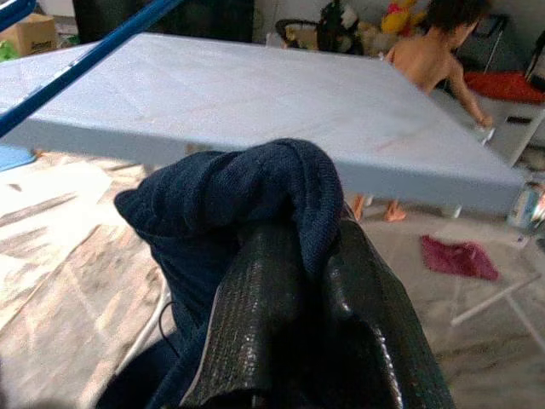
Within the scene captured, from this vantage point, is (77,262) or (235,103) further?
(77,262)

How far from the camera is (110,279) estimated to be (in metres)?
1.11

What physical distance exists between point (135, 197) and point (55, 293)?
115.9 cm

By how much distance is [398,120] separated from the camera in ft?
1.71

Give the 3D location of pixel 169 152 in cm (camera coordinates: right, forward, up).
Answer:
(-12.0, 39.7, 5.5)

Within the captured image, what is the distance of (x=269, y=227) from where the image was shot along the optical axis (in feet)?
0.25

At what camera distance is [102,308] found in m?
1.02

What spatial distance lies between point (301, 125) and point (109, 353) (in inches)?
32.46

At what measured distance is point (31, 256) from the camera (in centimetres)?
116.9

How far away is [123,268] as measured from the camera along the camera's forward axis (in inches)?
45.65

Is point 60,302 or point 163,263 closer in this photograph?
point 163,263

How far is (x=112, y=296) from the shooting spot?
1059 millimetres

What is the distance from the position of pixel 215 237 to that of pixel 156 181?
0.084ft

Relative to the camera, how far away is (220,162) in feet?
0.27

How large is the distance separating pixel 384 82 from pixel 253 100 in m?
0.38

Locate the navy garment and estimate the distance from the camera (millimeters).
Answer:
(238, 195), 78 millimeters

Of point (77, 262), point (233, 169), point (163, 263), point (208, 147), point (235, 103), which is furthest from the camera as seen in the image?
point (77, 262)

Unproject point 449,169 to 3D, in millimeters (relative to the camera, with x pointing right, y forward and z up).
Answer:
(200, 391, 35)
